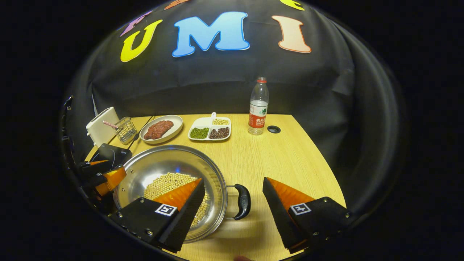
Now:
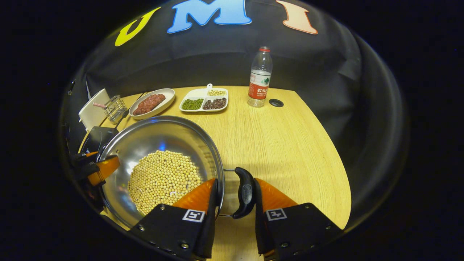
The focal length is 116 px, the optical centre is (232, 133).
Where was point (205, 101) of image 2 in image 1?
[211, 130]
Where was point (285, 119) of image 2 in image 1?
[281, 144]
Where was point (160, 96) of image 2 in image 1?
[168, 123]
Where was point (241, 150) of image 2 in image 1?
[243, 174]
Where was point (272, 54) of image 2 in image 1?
[269, 83]
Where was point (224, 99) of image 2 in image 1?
[227, 128]
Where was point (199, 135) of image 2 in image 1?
[209, 163]
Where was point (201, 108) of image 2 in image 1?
[208, 138]
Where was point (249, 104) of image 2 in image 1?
[250, 132]
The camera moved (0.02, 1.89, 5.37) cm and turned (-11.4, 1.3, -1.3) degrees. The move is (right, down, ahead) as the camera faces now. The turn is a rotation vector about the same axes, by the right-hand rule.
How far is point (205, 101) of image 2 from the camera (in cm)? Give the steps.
Same point in image 1: (211, 130)
Lens distortion: too large to triangulate
Depth ≈ 36.7 cm
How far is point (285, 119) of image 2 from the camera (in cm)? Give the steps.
Same point in image 1: (281, 144)
Lens distortion: small
Without the rotation = (281, 144) rotated by (11.4, -1.3, 1.3) degrees = (278, 122)
Disparity in x = 278 - 285 = -7 px, too small to triangulate
Depth ≈ 32.8 cm
